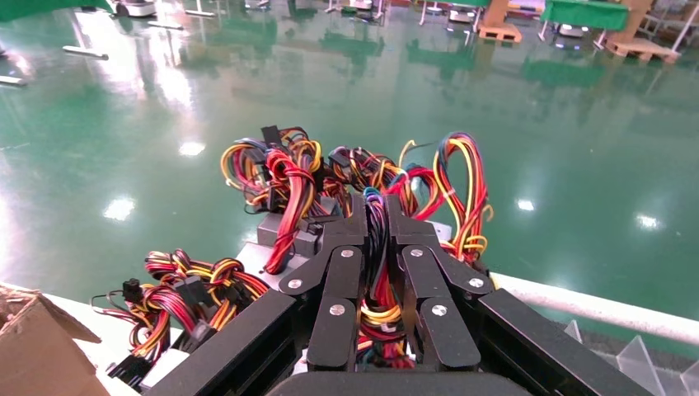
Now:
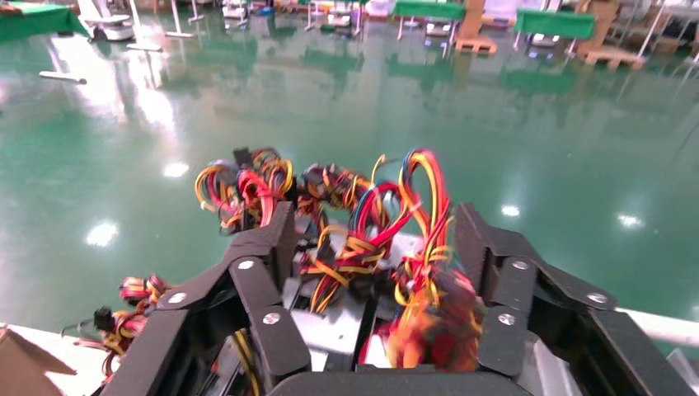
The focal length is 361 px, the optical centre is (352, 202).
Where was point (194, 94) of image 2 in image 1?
[213, 74]
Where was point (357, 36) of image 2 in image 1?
[378, 20]
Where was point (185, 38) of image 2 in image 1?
[205, 16]
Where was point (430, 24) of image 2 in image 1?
[454, 10]
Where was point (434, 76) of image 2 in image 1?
[455, 64]
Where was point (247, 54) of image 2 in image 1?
[266, 35]
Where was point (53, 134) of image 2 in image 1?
[75, 109]
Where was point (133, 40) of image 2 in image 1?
[155, 17]
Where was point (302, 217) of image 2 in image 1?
[328, 199]
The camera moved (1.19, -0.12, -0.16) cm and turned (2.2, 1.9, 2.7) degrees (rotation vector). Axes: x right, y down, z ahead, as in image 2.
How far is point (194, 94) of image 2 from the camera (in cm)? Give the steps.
In image 1: (213, 74)
Lens distortion: small
Corrected for the turn = (213, 74) rotated by (-2.2, -1.9, -2.7) degrees = (195, 95)
Parallax in x = 195 - 194 = 1 px, too small to triangulate
Estimated depth: about 354.8 cm
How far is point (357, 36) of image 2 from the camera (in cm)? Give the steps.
In image 1: (378, 20)
Lens distortion: small
Corrected for the turn = (378, 20) rotated by (-2.2, -1.9, -2.7) degrees = (358, 37)
Parallax in x = 358 - 357 = 1 px, too small to triangulate
Estimated depth: about 588.3 cm
